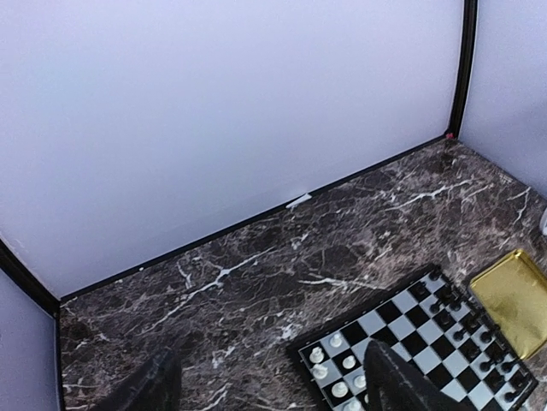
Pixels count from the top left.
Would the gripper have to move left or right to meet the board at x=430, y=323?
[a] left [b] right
b
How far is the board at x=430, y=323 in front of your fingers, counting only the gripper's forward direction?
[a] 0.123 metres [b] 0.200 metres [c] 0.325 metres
b
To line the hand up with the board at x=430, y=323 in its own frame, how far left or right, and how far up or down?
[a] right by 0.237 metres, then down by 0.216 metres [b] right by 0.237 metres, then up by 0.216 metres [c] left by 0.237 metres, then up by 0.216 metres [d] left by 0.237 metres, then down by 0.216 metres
a
